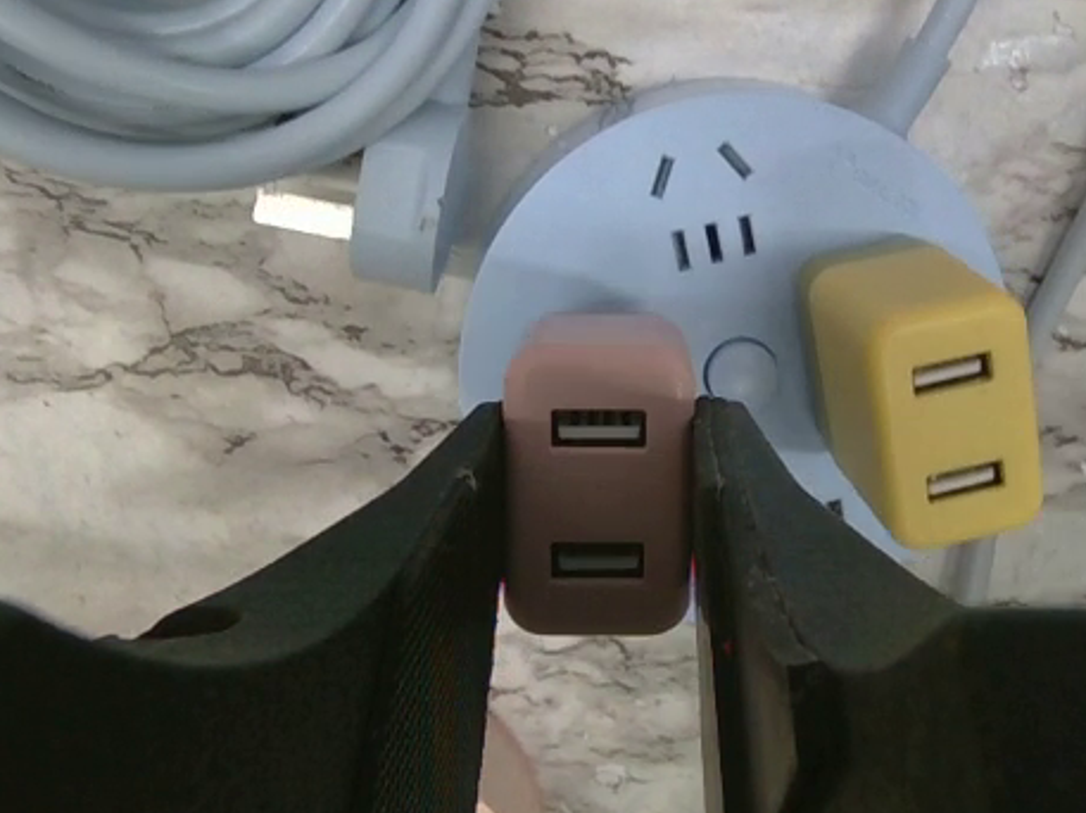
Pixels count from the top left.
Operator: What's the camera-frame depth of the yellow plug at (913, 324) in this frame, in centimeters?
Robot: 15.3 centimeters
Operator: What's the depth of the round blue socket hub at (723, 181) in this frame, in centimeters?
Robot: 18.9 centimeters
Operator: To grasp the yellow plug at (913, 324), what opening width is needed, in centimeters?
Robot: 3.6 centimeters
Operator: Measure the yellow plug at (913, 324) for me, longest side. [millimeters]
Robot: 51 millimeters
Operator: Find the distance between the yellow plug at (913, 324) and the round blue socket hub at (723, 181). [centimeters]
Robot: 5.1 centimeters
